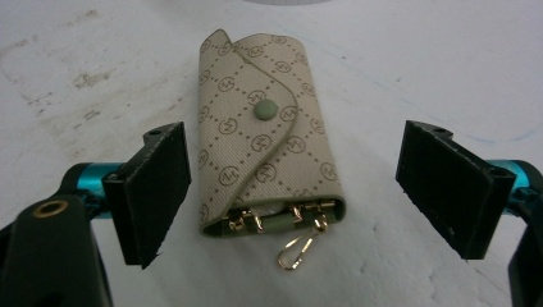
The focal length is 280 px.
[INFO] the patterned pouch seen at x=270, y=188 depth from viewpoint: 10.8 cm.
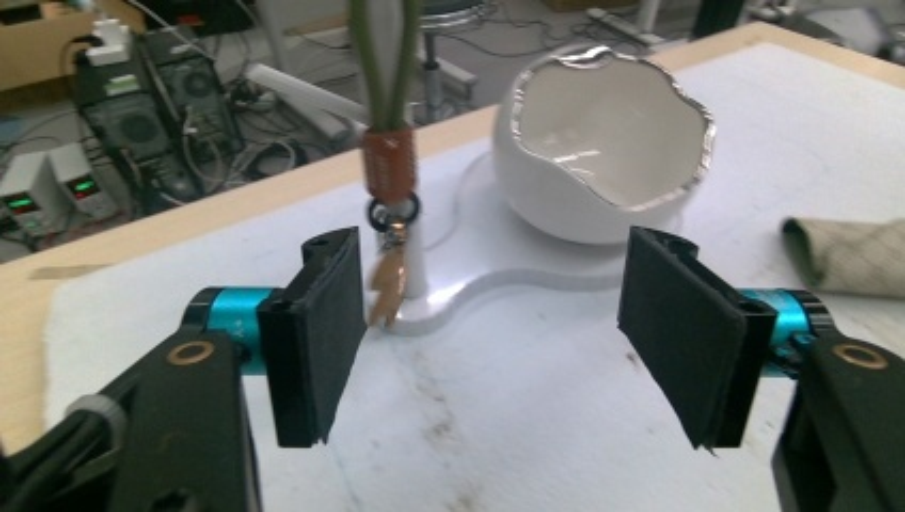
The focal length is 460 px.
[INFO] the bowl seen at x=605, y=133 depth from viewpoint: 33.9 cm.
